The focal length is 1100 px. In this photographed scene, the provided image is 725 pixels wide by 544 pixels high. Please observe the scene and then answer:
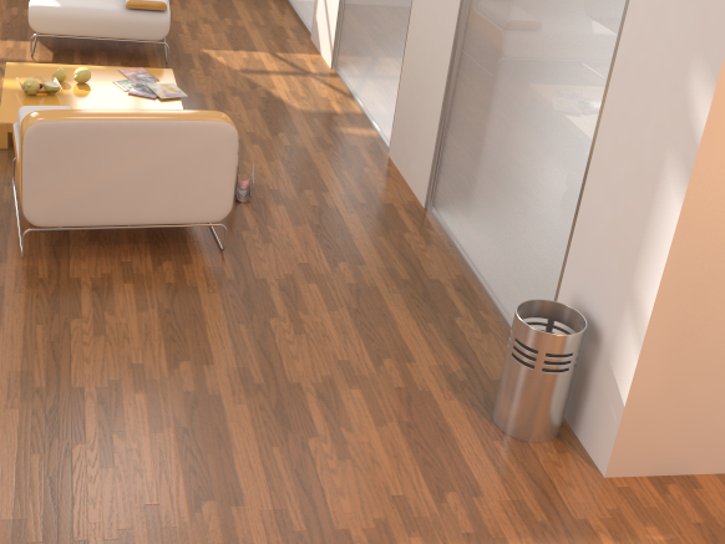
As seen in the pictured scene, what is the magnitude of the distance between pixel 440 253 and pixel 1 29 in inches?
156

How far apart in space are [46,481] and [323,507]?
0.88m

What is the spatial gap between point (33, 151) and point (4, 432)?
130 centimetres

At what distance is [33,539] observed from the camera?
3229 mm

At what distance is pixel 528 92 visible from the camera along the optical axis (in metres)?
4.53

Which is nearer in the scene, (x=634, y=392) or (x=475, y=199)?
(x=634, y=392)

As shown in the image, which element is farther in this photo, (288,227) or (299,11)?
(299,11)

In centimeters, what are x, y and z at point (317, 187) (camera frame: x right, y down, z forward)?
(-24, -45, 578)

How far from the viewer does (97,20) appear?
22.9 feet

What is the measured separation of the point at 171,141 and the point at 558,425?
1.94 metres

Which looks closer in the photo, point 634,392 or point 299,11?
point 634,392

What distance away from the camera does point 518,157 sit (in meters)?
4.63

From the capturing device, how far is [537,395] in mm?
3939

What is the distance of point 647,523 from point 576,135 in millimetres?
1395

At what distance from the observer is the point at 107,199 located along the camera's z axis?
463 centimetres

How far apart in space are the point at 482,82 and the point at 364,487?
2.12 m

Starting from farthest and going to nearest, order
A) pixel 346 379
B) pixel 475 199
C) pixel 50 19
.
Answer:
pixel 50 19
pixel 475 199
pixel 346 379

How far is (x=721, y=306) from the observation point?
366 cm

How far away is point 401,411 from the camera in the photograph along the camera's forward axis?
4083mm

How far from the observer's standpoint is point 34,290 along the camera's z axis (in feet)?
14.7

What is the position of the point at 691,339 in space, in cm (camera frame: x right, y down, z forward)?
(107, 22, 370)

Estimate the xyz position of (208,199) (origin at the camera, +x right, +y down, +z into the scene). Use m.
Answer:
(-0.67, -0.32, 4.79)

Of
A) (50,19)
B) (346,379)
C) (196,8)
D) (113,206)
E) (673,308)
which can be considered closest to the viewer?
(673,308)
